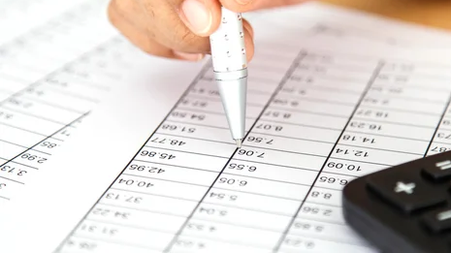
> Tell me how wide the pen grip at (229, 44) is.
~0.4 inches
> What's the z-distance of the calculator key at (404, 192) from the camera?
~12.2 inches
